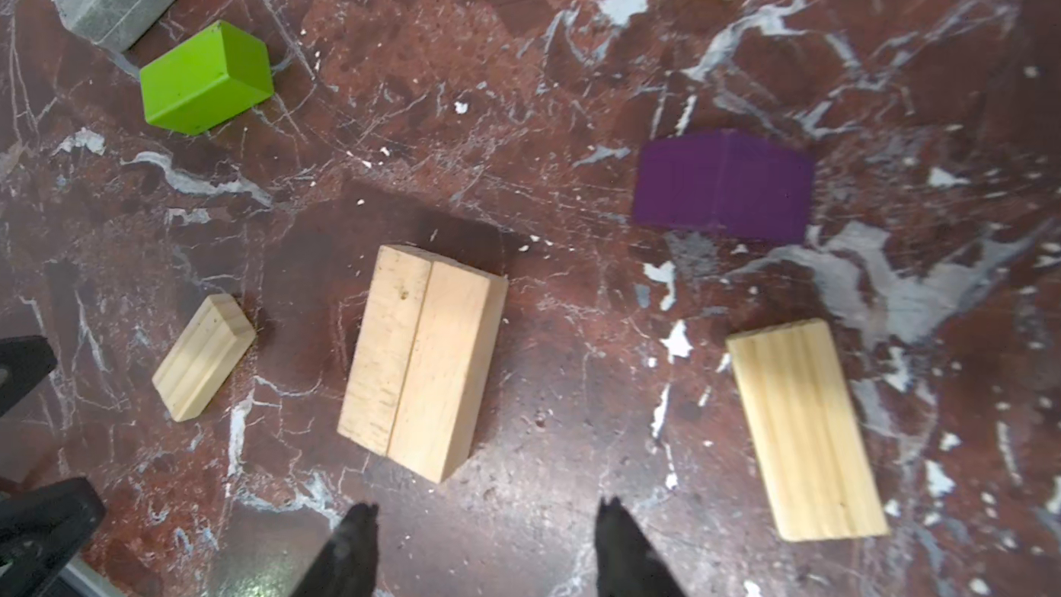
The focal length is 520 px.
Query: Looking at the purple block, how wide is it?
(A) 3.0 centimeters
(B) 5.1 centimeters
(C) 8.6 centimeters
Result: (A) 3.0 centimeters
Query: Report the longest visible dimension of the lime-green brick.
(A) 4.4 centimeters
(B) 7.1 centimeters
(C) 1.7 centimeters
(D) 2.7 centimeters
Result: (B) 7.1 centimeters
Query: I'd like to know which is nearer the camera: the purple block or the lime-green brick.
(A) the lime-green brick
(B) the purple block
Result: (B) the purple block
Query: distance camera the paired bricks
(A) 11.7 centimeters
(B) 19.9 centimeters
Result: (B) 19.9 centimeters
